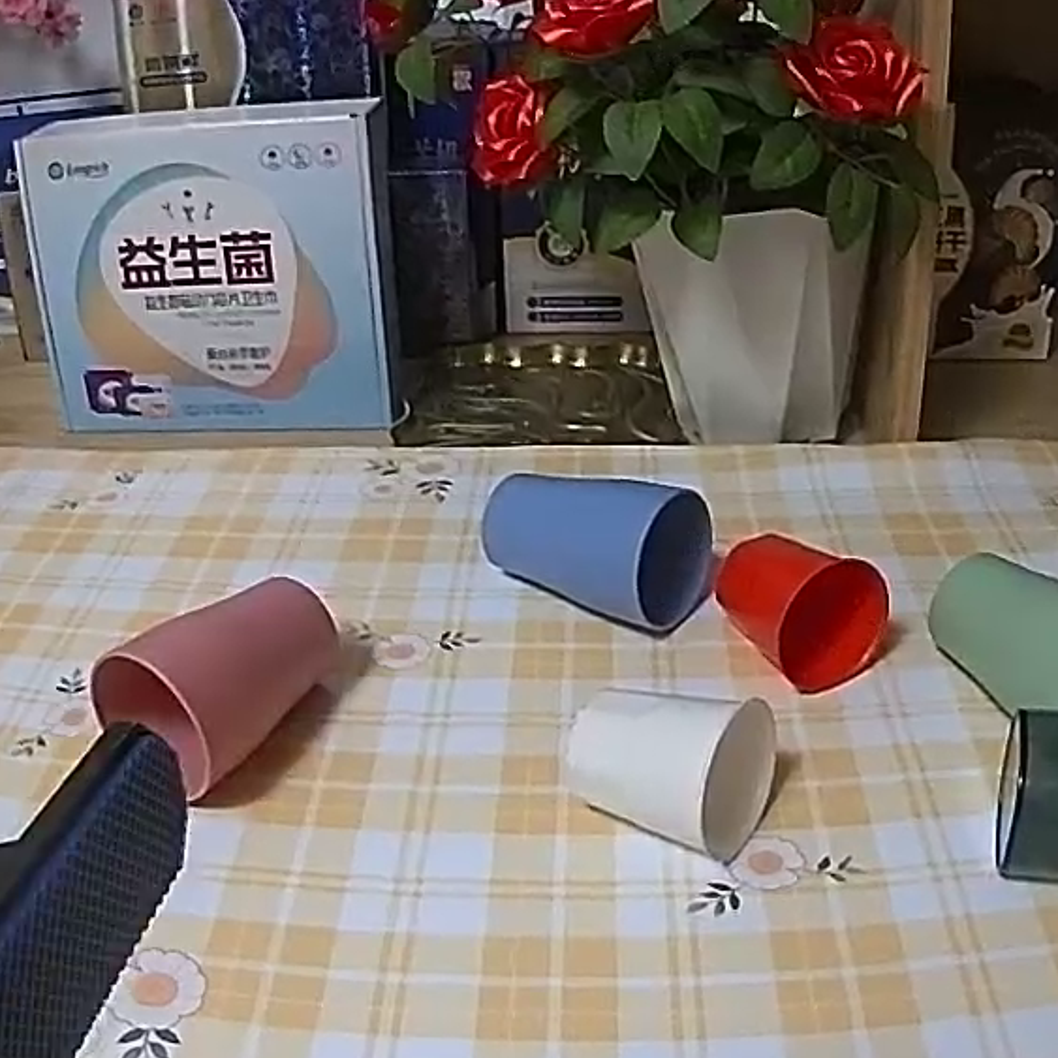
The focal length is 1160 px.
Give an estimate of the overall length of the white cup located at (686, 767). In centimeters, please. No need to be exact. about 8 centimeters
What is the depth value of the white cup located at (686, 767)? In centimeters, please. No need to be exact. about 41 centimeters
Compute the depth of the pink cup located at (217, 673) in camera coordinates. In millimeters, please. about 446 millimeters
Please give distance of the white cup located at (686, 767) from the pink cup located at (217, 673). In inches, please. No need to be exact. about 8 inches
